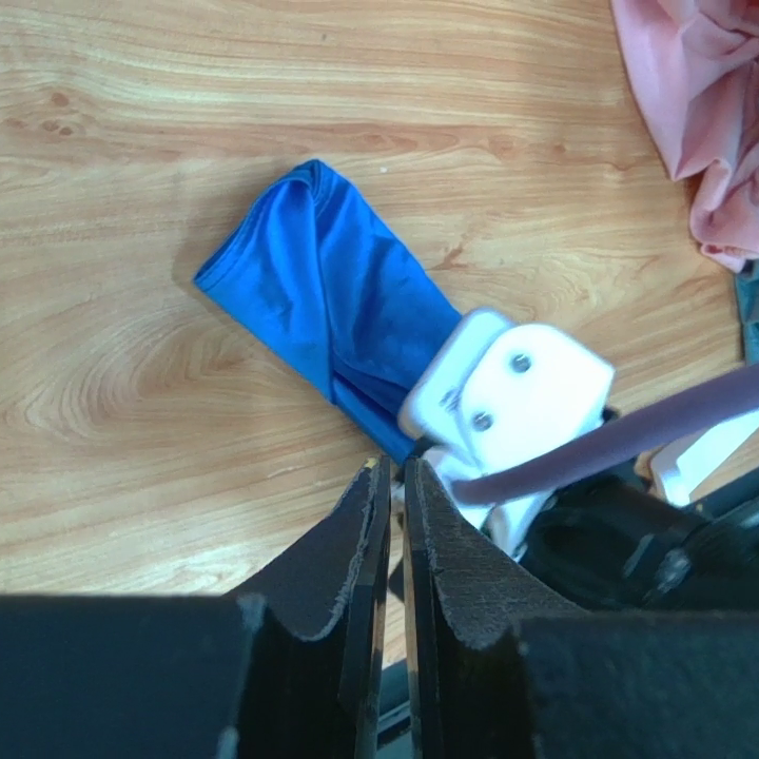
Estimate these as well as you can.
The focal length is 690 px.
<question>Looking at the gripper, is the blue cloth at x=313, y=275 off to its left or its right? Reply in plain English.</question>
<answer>I'm going with left.</answer>
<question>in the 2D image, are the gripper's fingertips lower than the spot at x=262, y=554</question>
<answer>No.</answer>
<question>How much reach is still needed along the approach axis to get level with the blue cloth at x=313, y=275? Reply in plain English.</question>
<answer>14.9 cm more.</answer>
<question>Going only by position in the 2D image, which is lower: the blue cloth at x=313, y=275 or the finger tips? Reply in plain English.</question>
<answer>In the 2D image, the finger tips appear lower than the blue cloth at x=313, y=275.</answer>
